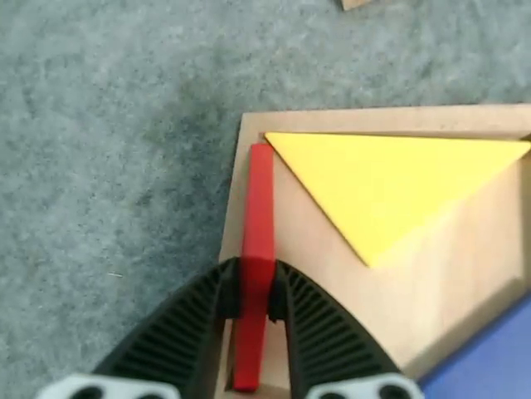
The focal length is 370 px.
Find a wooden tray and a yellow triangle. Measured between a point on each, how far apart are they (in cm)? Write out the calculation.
Wooden tray: at (421, 305), depth ≈ 13.3 cm
Yellow triangle: at (378, 186), depth ≈ 14.1 cm
Gap in the image plane ≈ 4.4 cm
Depth gap = 14.1 - 13.3 = 0.8 cm
Distance = sqrt(gap in the image plane^2 + depth gap^2) = sqrt(4.4^2 + 0.8^2) = 4.5 cm
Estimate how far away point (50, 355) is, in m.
0.172
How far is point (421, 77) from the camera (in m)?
0.155
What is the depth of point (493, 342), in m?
0.119
